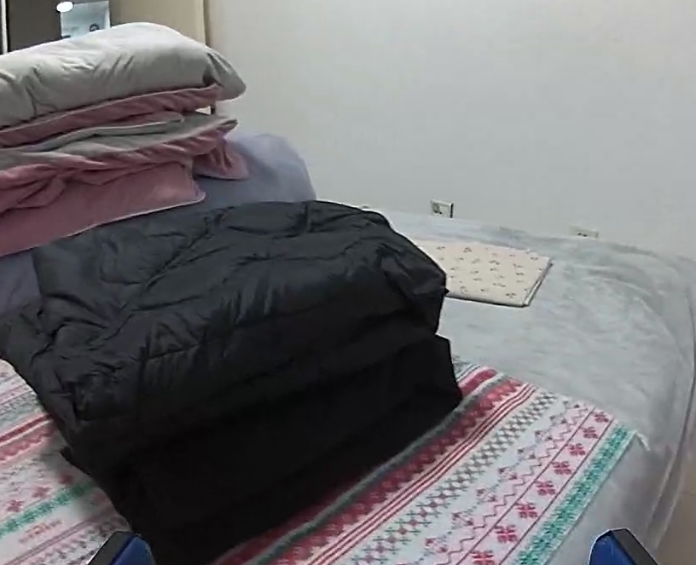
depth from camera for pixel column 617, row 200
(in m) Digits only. 1.43
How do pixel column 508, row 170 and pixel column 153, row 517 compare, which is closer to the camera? pixel column 153, row 517
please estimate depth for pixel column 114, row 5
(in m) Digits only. 2.68
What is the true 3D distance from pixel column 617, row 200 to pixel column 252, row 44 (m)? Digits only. 1.64
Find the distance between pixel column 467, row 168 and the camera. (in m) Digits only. 1.73
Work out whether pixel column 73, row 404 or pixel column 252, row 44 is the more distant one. pixel column 252, row 44
